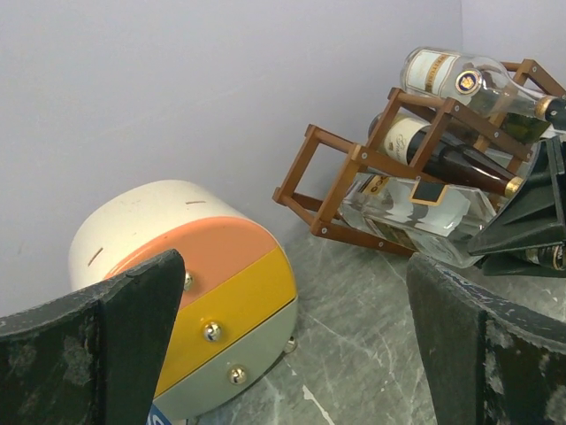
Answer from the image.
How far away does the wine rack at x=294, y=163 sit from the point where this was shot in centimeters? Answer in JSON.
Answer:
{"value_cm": 55.1}
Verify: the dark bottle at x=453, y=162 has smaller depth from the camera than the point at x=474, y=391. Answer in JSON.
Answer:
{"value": false}
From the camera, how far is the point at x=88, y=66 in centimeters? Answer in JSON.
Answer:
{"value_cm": 50.0}
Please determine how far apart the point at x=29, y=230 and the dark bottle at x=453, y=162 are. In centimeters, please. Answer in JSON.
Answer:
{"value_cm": 58.5}
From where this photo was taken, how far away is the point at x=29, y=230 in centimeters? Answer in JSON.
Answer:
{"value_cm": 53.3}
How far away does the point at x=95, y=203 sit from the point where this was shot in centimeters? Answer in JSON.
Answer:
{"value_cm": 55.9}
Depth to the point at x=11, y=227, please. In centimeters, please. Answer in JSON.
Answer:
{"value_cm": 52.2}
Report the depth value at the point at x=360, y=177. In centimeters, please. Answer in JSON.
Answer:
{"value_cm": 47.8}
